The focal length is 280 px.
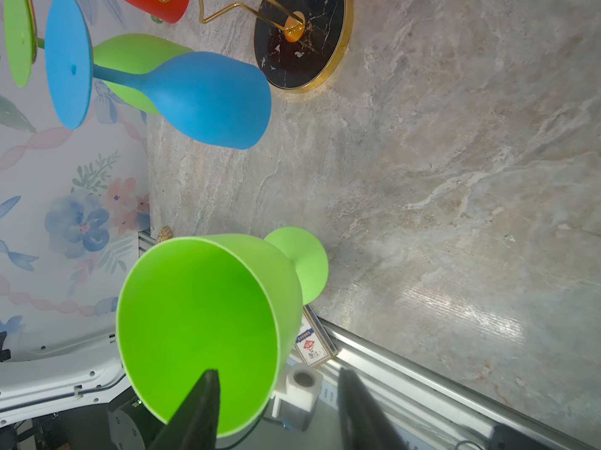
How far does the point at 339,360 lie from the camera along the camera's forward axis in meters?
0.46

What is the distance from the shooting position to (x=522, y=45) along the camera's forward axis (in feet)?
0.96

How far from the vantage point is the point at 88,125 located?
60.5 centimetres

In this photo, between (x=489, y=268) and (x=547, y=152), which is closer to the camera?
(x=547, y=152)

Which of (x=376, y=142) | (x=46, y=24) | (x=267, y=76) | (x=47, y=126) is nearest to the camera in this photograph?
(x=46, y=24)

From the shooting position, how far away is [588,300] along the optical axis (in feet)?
0.98

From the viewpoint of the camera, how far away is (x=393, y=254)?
0.39 metres

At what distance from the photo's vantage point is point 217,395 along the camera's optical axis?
0.08 meters

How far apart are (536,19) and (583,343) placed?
298 mm

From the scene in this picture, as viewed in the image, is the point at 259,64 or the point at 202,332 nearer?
the point at 202,332

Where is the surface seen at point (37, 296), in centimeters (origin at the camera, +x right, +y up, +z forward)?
(-59.3, -15.2, 58.7)

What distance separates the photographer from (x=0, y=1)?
454 millimetres

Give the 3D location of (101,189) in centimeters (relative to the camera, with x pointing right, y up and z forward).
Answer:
(-49.1, 8.1, 65.3)

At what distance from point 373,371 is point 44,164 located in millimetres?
732

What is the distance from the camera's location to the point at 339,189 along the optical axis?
0.42 meters

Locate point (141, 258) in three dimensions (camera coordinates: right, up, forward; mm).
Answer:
(-74, -15, 126)

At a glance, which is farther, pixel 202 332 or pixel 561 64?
pixel 561 64

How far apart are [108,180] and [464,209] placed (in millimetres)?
745

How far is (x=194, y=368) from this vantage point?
0.507 ft

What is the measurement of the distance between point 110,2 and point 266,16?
45.9cm

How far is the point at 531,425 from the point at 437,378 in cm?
9.5

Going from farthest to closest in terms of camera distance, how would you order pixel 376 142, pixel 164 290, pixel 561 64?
1. pixel 376 142
2. pixel 561 64
3. pixel 164 290

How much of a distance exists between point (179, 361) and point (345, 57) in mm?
388
